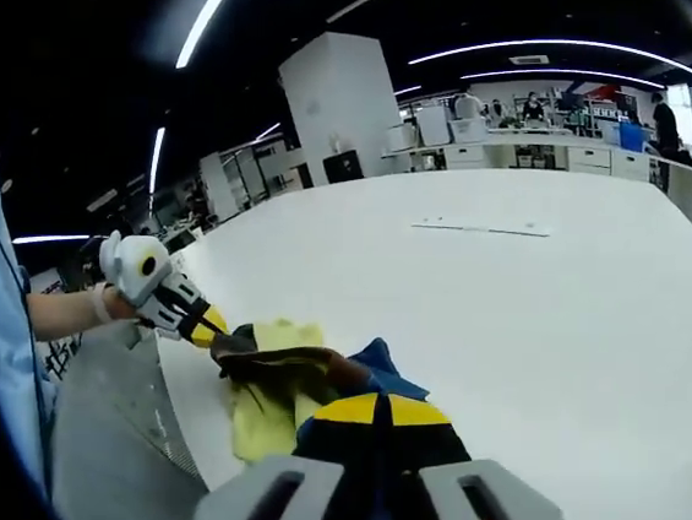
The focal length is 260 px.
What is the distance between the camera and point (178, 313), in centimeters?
26.4 centimeters.

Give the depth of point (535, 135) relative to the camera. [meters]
2.112 meters.

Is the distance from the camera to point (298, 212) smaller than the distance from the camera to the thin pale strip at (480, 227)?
No.

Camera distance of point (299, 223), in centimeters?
89.0 centimeters.

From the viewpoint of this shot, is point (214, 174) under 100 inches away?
No.

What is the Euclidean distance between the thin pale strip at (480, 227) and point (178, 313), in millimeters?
517 millimeters.

